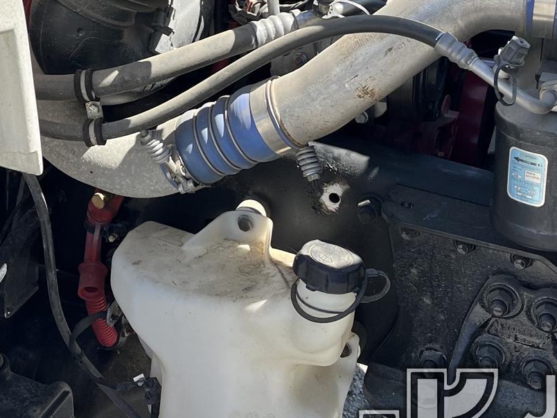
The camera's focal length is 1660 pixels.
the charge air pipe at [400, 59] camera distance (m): 1.8
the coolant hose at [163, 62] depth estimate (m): 2.0
